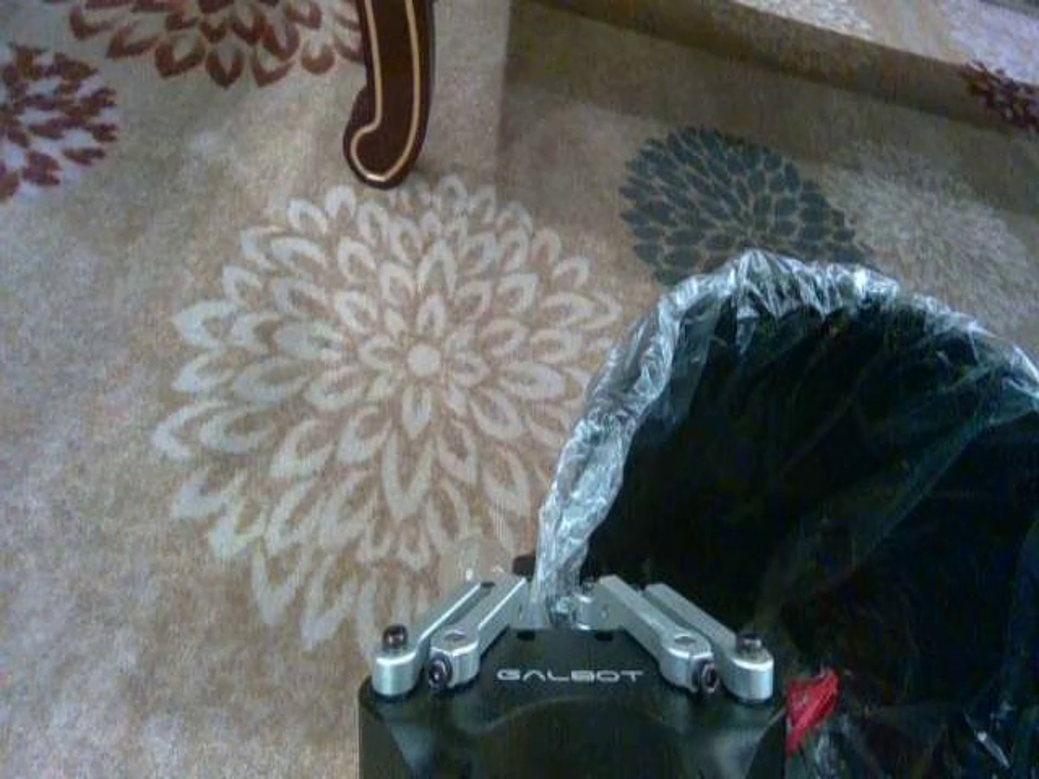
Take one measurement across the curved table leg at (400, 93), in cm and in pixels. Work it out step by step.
Actual span ~ 6.8 cm
Opposite edges: (364, 90), (430, 96)
Span in pixels = sqrt((430 - 364)**2 + (96 - 90)**2) = 66 px
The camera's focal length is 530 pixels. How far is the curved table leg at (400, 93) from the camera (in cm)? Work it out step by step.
Distance = focal length * actual span / span in pixels = 530 * 6.8 / 66 = 54.6 cm
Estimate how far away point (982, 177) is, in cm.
90.1
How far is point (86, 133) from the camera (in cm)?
55.7
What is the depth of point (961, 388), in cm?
19.9
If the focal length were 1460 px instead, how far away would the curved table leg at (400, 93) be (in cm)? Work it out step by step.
Distance = focal length * actual span / span in pixels = 1460 * 6.8 / 66 = 150.4 cm
